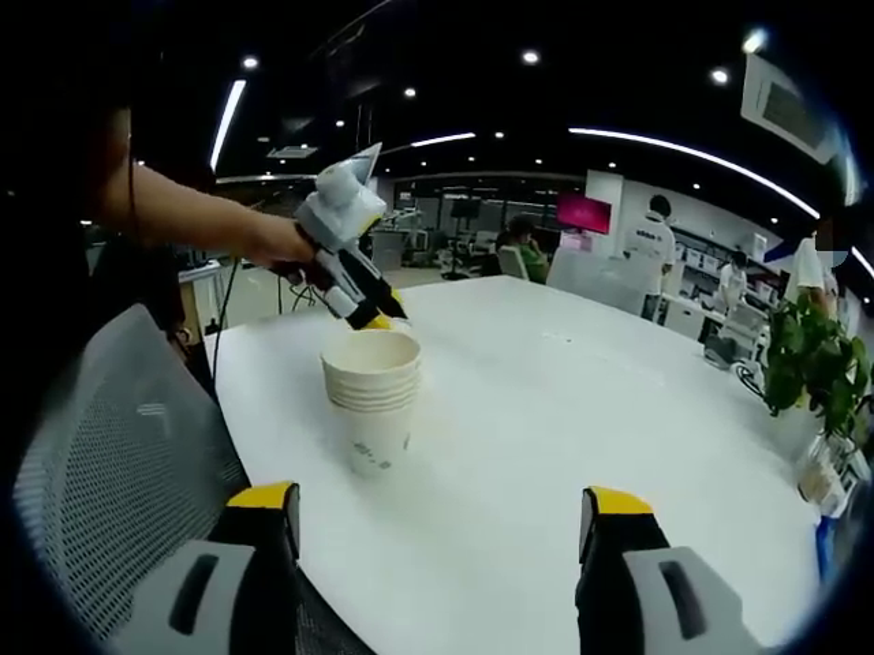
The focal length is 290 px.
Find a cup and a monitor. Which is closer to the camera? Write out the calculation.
Cup: at (372, 419), depth ~ 19.4 cm
Monitor: at (583, 212), depth ~ 246.5 cm
Depths: 19.4 < 246.5
Answer: cup
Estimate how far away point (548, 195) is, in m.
4.52
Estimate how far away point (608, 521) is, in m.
0.07
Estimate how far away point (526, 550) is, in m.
0.17
